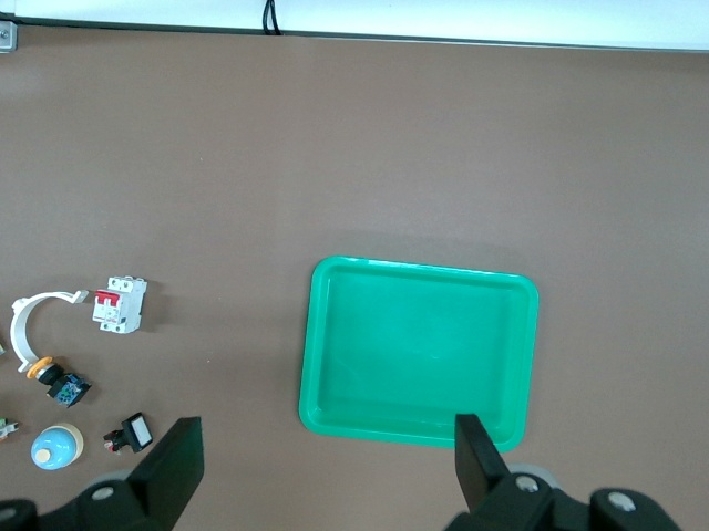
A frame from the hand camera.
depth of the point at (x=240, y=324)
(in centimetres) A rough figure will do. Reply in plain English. From the lens, the point at (x=240, y=324) is about 65 centimeters away.
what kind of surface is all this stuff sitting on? it's all on a plain, smooth brownish-grey surface.
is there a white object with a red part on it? yes, there's a white object with a red part on the left side.
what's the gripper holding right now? nothing
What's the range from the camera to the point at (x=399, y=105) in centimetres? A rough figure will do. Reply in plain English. The z-distance from the camera to the point at (x=399, y=105) is 65 centimeters.
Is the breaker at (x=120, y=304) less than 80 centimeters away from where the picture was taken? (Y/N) Y
